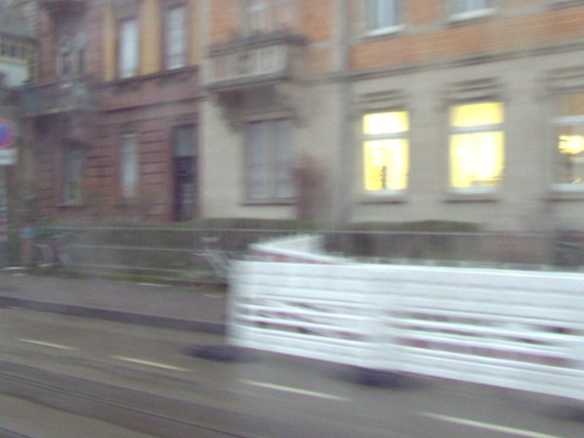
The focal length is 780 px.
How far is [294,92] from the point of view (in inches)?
810

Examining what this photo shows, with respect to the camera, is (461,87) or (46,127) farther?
(46,127)

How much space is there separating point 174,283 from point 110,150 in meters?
12.2

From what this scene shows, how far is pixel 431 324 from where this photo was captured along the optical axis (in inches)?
284

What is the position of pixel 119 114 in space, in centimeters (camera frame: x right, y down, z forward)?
(-587, -348, 2633)

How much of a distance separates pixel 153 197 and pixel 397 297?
14.3 m

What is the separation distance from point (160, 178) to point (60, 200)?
5674 millimetres

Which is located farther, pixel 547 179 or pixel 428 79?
pixel 428 79

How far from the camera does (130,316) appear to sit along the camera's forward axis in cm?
1238

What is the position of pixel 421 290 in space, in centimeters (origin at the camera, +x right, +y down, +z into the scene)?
(118, 64, 722)

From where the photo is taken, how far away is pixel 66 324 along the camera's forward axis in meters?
11.5

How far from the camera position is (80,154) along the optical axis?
28.2 m

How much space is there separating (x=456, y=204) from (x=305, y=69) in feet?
18.6

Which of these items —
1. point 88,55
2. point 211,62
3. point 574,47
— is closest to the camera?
point 574,47

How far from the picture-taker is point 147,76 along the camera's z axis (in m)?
25.3

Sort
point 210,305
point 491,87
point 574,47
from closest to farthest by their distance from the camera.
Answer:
1. point 210,305
2. point 574,47
3. point 491,87

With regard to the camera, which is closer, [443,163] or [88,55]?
[443,163]

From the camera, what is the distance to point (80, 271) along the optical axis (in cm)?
1759

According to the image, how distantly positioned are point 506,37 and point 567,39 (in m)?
1.40

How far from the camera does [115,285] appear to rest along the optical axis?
15.7 m

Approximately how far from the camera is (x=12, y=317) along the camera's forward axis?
12.3 metres

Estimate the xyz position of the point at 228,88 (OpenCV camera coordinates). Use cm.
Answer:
(-177, -353, 2153)

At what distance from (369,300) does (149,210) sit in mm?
14377
